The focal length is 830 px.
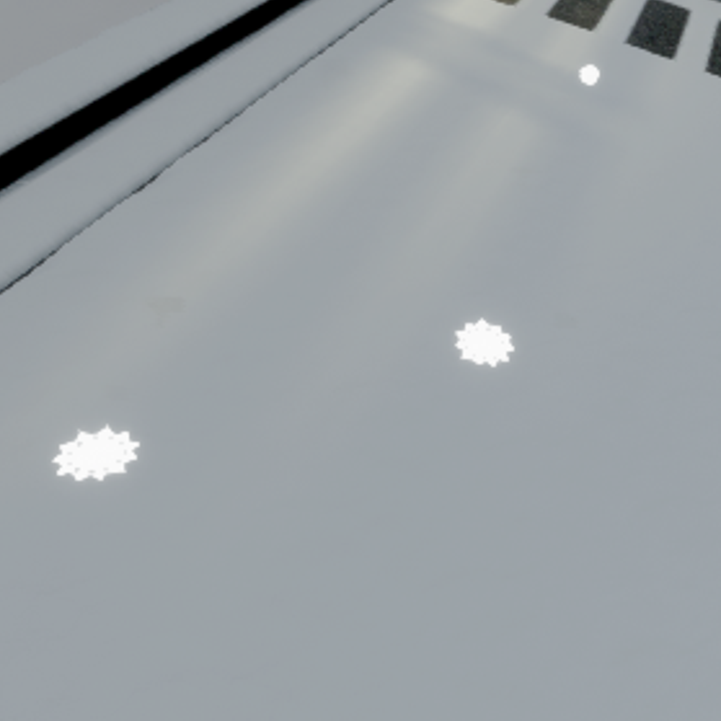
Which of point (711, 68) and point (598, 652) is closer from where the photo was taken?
point (598, 652)

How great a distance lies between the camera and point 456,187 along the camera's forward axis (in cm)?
451

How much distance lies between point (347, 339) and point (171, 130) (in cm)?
164

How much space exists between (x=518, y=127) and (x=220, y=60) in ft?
6.08

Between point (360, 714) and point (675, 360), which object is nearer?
point (360, 714)

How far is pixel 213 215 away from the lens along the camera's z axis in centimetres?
408

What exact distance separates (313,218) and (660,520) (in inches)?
85.7

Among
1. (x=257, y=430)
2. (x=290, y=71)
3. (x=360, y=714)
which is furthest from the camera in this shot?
(x=290, y=71)

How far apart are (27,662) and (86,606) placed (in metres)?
0.20

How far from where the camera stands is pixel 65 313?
353cm

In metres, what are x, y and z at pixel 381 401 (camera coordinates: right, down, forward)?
(0.10, 0.15, 3.37)

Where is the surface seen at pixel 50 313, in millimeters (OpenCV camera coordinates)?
(-1190, -208, 3524)

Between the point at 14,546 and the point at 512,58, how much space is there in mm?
4575

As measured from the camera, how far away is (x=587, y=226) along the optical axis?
4.39m

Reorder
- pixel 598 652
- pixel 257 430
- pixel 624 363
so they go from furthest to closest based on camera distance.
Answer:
pixel 624 363 > pixel 257 430 > pixel 598 652

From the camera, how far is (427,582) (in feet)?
9.39

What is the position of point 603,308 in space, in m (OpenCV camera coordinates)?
(1.20, -0.26, 3.91)

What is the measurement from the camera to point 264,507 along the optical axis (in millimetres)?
2999

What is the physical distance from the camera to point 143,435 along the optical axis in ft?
10.4

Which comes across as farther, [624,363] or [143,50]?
[143,50]

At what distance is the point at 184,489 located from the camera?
3.04 m

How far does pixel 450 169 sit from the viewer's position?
15.2 feet

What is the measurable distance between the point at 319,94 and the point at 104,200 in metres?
1.65
